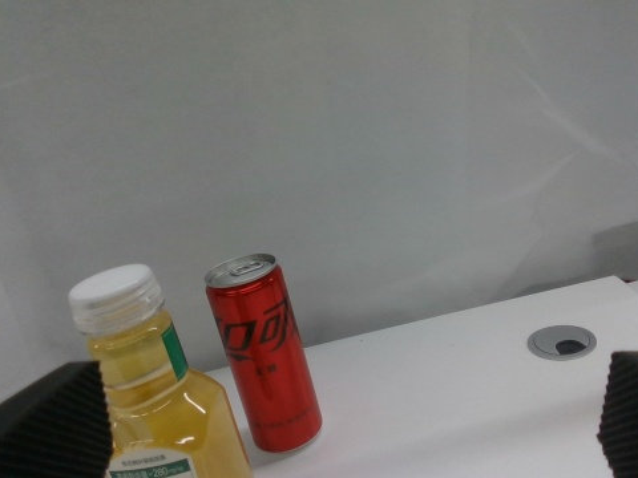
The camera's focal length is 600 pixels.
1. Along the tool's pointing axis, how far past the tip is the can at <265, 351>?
around 27.6cm
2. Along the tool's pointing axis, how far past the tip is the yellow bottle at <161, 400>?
around 14.4cm
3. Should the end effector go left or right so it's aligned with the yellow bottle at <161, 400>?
left
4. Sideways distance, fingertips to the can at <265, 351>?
left by 5.8cm
